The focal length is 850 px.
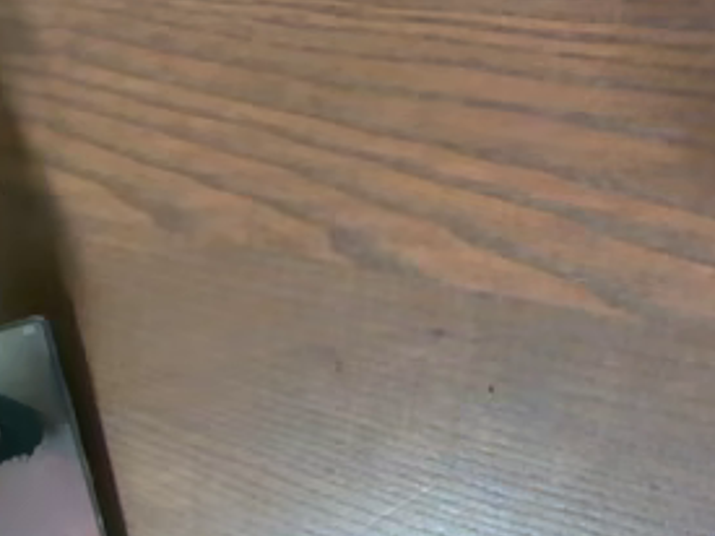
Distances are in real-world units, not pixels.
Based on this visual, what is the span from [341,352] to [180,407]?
0.235ft

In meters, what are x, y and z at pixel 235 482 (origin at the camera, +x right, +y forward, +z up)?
(-0.047, 0.312, -0.081)

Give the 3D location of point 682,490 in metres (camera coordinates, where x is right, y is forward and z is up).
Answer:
(0.094, 0.258, -0.066)

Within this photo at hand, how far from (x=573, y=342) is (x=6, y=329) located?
22.9 cm

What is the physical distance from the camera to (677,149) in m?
0.272

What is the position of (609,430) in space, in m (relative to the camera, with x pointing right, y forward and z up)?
(0.076, 0.268, -0.050)

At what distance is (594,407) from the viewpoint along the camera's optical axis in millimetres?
270

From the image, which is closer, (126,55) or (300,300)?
(300,300)

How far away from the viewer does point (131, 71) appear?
357 millimetres

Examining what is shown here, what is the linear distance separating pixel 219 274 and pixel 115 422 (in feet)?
0.252

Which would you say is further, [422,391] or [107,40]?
[107,40]

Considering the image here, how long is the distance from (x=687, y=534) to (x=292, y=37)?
218mm

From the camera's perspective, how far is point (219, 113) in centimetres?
33.7

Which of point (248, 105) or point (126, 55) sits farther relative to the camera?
point (126, 55)

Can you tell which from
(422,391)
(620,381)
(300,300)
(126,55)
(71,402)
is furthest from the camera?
(126,55)

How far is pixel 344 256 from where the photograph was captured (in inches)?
12.13

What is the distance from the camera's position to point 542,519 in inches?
10.66

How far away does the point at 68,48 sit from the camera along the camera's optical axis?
37.2cm

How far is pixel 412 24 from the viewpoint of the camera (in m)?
0.311

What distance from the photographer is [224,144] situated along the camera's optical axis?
1.096ft

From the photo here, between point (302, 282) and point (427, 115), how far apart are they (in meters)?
0.073

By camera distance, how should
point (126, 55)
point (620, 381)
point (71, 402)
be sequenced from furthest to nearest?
point (126, 55) > point (71, 402) > point (620, 381)

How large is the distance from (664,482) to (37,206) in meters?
0.274
